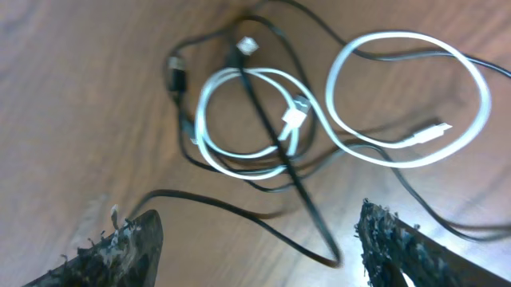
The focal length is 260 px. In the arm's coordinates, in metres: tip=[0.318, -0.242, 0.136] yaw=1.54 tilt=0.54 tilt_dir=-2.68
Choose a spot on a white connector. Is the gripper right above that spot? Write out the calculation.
White connector: pixel (247, 45)
Where the gripper would land: (296, 187)
Error right in the picture ≈ -0.043 m
Error up in the picture ≈ 0.130 m
Picture right, in the arm's axes = (cos(yaw), sin(yaw)) = (cos(1.54), sin(1.54)) = (0.031, 1.000)
Picture up, in the arm's axes = (-sin(yaw), cos(yaw)) = (-1.000, 0.031)
Move = error right * picture right + error up * picture up = -0.043 * (0.031, 1.000) + 0.130 * (-1.000, 0.031) = (-0.131, -0.039) m
Target = tip + move = (0.318, -0.242) + (-0.131, -0.039) = (0.187, -0.281) m
Length of the move = sqrt((-0.131)^2 + (-0.039)^2) = 0.137 m
Lined up (within 0.02 m)? 0.137 >= 0.02, so no
